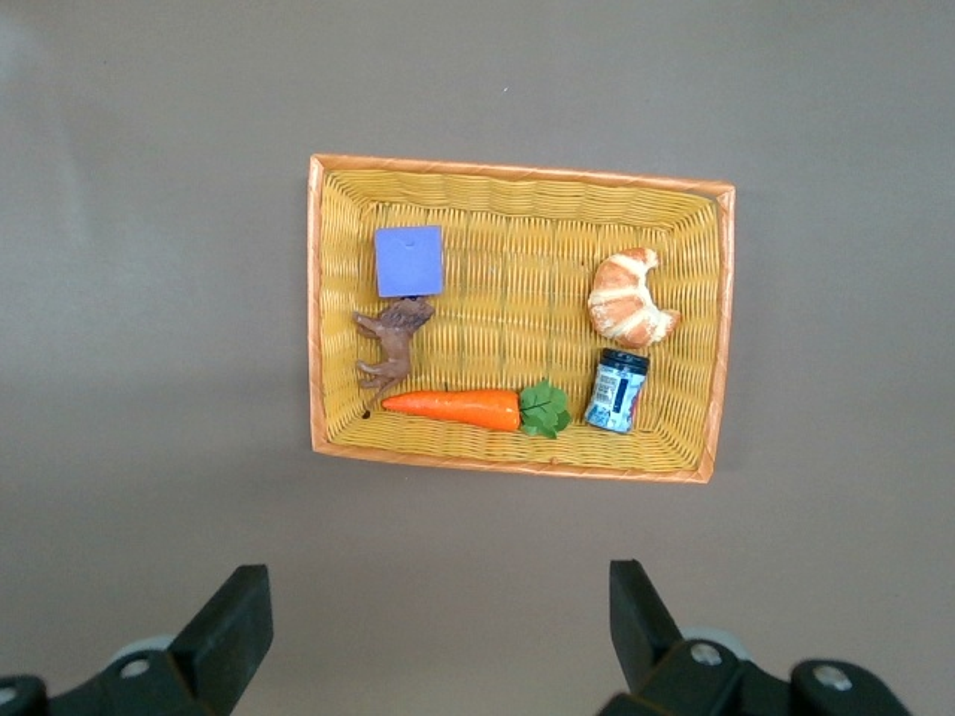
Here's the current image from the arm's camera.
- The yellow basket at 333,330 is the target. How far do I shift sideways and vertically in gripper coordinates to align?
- Left by 12.7 centimetres; up by 4.3 centimetres.
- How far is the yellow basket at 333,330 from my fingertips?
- Roughly 42.2 centimetres.
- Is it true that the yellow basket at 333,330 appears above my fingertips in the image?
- Yes.
